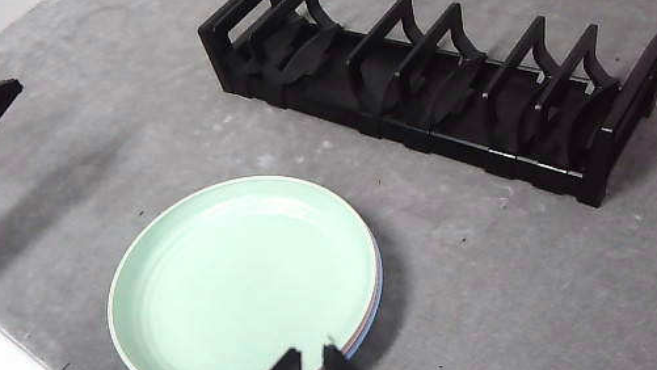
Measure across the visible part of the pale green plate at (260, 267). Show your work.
Real size ≈ 20.1 cm
Opposite edges: (111, 332), (373, 243)
Size in the image = √((373 − 111)² + (332 − 243)²) = 277 px
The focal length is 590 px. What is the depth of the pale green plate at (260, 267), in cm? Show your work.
Distance = focal length × real size ÷ size in the image = 590 × 20.1 ÷ 277 = 42.8 cm
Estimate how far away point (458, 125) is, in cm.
51.7
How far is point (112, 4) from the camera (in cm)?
84.3
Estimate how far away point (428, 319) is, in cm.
42.3
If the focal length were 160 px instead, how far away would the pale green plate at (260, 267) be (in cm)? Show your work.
Distance = focal length × real size ÷ size in the image = 160 × 20.1 ÷ 277 = 11.6 cm
